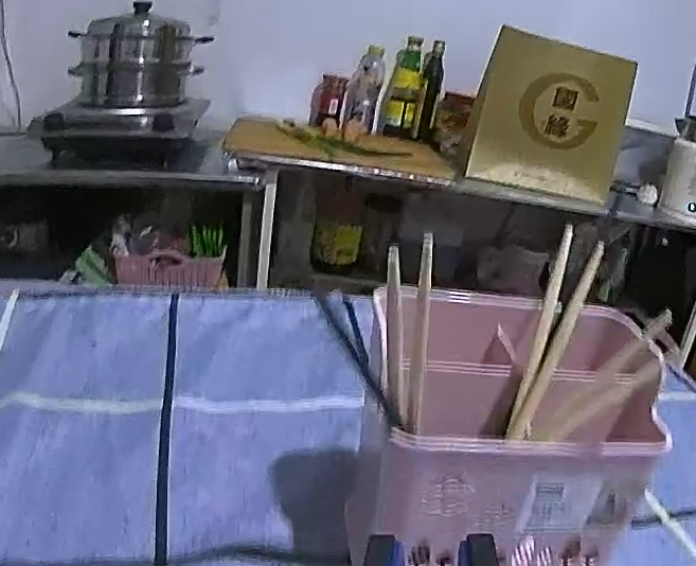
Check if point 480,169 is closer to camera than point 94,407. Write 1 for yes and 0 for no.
0

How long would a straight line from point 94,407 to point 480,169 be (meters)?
0.99

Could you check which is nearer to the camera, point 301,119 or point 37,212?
point 37,212

